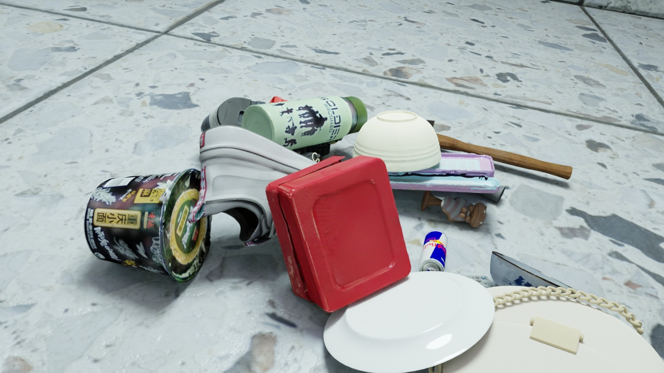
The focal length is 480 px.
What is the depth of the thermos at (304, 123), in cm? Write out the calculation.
Opposite edges: (240, 126), (367, 112)
Physical size parallel to the image plane ≈ 20.7 cm
Size in the image = √((367 - 240)² + (126 - 112)²) = 128 px
Depth = focal length · physical size / size in the image = 480 · 20.7 / 128 = 77.6 cm
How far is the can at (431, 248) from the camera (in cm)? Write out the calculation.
Opposite edges: (437, 229), (431, 270)
Physical size parallel to the image plane ≈ 5.6 cm
Size in the image = √((437 - 431)² + (270 - 229)²) = 41 px
Depth = focal length · physical size / size in the image = 480 · 5.6 / 41 = 65.6 cm
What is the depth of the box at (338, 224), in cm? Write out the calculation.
Opposite edges: (320, 161), (359, 300)
Physical size parallel to the image plane ≈ 17.1 cm
Size in the image = √((359 - 320)² + (300 - 161)²) = 144 px
Depth = focal length · physical size / size in the image = 480 · 17.1 / 144 = 57.0 cm
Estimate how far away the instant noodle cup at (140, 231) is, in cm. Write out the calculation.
Opposite edges: (84, 222), (211, 222)
Physical size parallel to the image plane ≈ 15.6 cm
Size in the image = 211 - 84 = 127 px
Depth = focal length · physical size / size in the image = 480 · 15.6 / 127 = 59.0 cm
